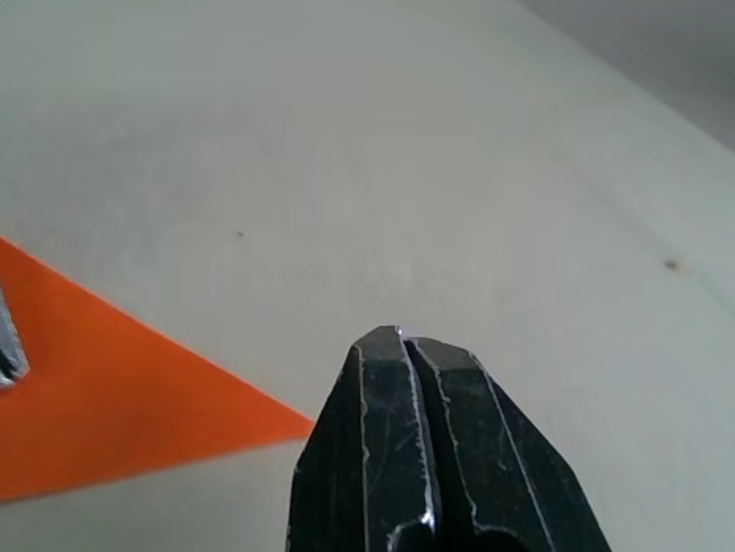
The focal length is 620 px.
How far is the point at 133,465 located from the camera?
113mm

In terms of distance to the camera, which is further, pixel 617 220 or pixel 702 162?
pixel 702 162

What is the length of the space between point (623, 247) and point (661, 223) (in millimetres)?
21

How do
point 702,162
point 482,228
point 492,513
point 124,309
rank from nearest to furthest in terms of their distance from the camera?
point 492,513 → point 124,309 → point 482,228 → point 702,162

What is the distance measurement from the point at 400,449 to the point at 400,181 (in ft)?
0.411

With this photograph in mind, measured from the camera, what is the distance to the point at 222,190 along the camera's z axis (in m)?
0.168

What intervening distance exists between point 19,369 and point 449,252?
104mm

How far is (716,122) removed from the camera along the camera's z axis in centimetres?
23.3

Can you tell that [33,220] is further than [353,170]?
No

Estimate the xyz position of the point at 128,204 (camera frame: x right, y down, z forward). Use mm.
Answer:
(-62, -18, 160)

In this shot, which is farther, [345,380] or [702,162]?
[702,162]

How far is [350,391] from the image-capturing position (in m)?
0.074

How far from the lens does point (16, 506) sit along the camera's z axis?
0.109 meters

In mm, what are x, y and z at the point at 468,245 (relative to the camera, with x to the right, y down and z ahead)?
(27, -8, 167)

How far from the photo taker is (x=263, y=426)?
0.399 ft

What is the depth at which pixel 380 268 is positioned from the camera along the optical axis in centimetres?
15.8

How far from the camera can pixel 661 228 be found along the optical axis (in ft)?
0.609

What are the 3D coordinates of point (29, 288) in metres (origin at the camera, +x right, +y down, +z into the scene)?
(-0.076, 0.003, 0.138)

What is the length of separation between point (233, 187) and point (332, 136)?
0.125 ft

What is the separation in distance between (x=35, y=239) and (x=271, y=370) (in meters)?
0.068

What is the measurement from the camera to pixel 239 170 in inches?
6.88

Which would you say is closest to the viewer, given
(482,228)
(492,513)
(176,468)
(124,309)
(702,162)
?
(492,513)
